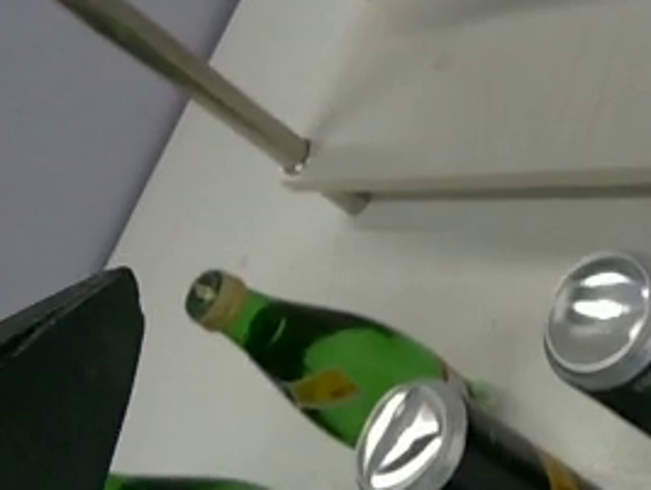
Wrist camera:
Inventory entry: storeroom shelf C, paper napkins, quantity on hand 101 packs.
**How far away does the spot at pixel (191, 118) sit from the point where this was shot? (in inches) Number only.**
39.1

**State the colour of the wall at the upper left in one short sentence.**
The wall is a greyish lavender.

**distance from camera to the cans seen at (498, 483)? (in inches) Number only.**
14.9

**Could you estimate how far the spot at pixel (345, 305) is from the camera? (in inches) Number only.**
26.9

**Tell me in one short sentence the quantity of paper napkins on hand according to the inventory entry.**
There are 101 packs of paper napkins on hand.

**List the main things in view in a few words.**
Glass bottles, drink cans, shelf, metal rod

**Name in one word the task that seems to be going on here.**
Grasping

